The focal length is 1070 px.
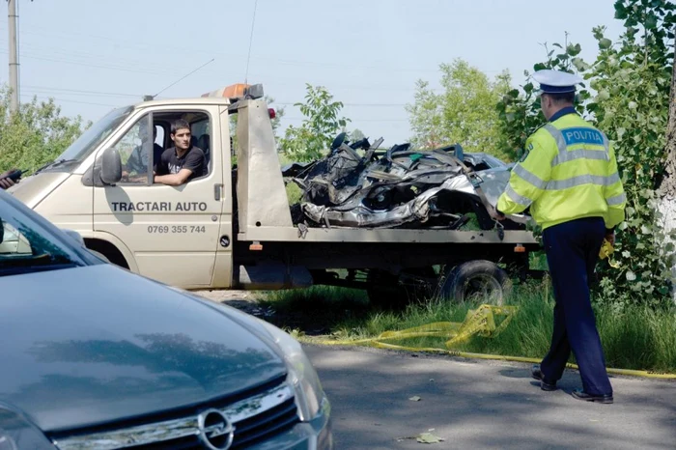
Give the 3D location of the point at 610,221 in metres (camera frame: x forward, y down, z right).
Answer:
(6.40, -0.02, 1.63)

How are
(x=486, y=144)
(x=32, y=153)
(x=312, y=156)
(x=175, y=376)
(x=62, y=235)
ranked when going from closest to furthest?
(x=175, y=376), (x=62, y=235), (x=312, y=156), (x=32, y=153), (x=486, y=144)

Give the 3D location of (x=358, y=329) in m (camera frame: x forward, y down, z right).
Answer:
(9.80, 0.96, 0.19)

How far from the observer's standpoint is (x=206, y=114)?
955 cm

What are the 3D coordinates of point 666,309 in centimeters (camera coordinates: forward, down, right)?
(793, 63, 243)

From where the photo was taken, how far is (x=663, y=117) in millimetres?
8156

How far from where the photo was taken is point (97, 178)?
29.9 feet

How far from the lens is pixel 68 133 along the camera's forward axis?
37438 millimetres

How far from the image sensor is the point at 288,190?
10.8m

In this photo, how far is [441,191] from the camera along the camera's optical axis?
10.0 m

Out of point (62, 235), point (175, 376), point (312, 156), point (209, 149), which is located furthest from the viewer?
point (312, 156)

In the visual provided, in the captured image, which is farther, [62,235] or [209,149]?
[209,149]

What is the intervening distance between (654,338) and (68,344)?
5.03 metres

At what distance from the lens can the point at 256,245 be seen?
9.37 m

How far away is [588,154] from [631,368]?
1.83 meters

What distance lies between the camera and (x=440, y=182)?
33.0ft

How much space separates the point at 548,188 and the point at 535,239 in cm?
302

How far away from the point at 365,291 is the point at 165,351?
30.2ft

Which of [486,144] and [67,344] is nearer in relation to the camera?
[67,344]

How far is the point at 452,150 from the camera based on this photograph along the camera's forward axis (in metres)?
11.0

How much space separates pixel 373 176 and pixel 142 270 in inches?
92.6

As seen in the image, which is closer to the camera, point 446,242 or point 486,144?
point 446,242

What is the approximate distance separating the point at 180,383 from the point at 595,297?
592cm
